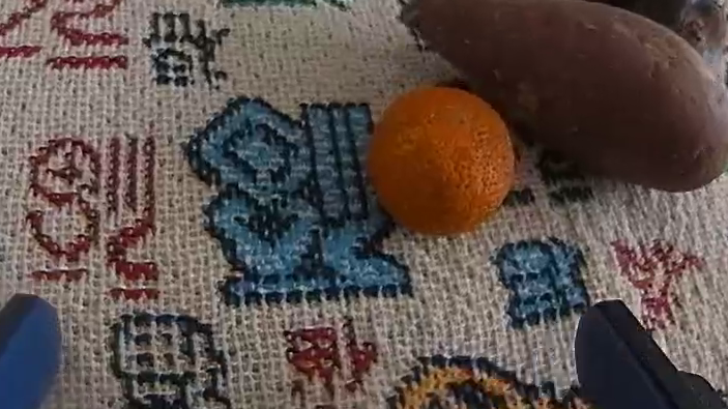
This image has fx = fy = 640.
[request] Measuring horizontal pixel position from the image's left edge, is the small orange at <439, 153> nearer to that edge than the brown sweet potato at <601, 84>?
[reply] Yes
[request] If this photo were flipped top to bottom, would the small orange at <439, 153> appear to the right or left of the brown sweet potato at <601, 84>?
[reply] Left
